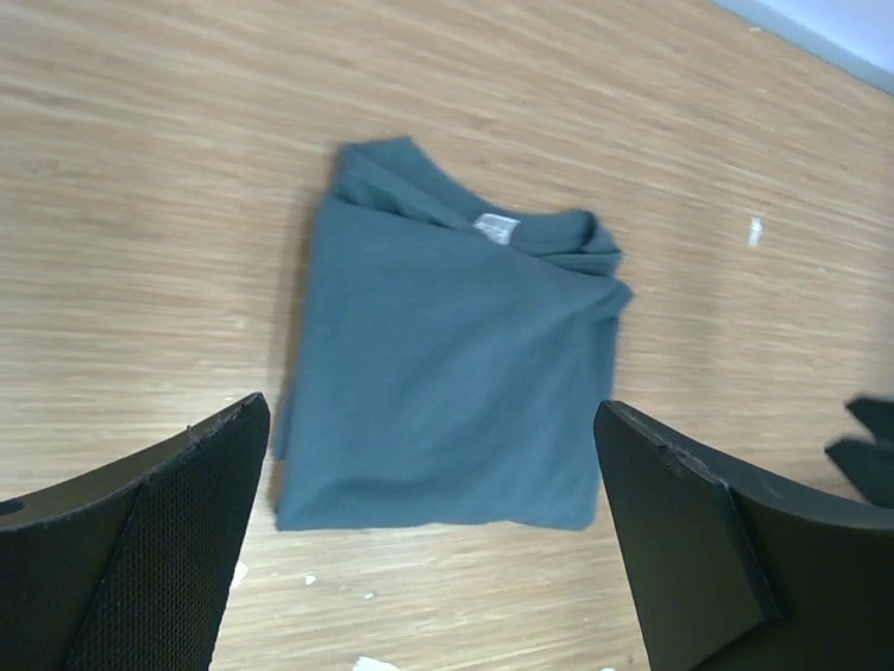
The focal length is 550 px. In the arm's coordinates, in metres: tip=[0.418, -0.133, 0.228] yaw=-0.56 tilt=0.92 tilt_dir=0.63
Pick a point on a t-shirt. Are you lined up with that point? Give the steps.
T-shirt: at (454, 371)
Where the gripper would land, going straight down: (287, 353)
Offset right in the picture ≈ 0.102 m
Offset up in the picture ≈ -0.014 m
Picture right, in the arm's axes = (cos(yaw), sin(yaw)) = (cos(-0.56), sin(-0.56)) = (0.847, -0.531)
Picture up, in the arm's axes = (-sin(yaw), cos(yaw)) = (0.531, 0.847)
Move = offset right · picture right + offset up · picture up = 0.102 · (0.847, -0.531) + (-0.014) · (0.531, 0.847) = (0.079, -0.066) m
New position = tip + move = (0.418, -0.133) + (0.079, -0.066) = (0.497, -0.199) m
Length of the move = √(0.079² + (-0.066)²) = 0.103 m
Lined up (within 0.02 m)? 0.103 ≥ 0.02, so no
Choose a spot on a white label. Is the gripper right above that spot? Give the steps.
White label: at (497, 227)
Where the gripper would land, going straight down: (287, 353)
Offset right in the picture ≈ 0.145 m
Offset up in the picture ≈ 0.085 m
Picture right, in the arm's axes = (cos(yaw), sin(yaw)) = (cos(-0.56), sin(-0.56)) = (0.847, -0.531)
Picture up, in the arm's axes = (-sin(yaw), cos(yaw)) = (0.531, 0.847)
Move = offset right · picture right + offset up · picture up = 0.145 · (0.847, -0.531) + 0.085 · (0.531, 0.847) = (0.168, -0.005) m
New position = tip + move = (0.418, -0.133) + (0.168, -0.005) = (0.586, -0.138) m
Length of the move = √(0.168² + (-0.005)²) = 0.168 m
Lined up (within 0.02 m)? 0.168 ≥ 0.02, so no
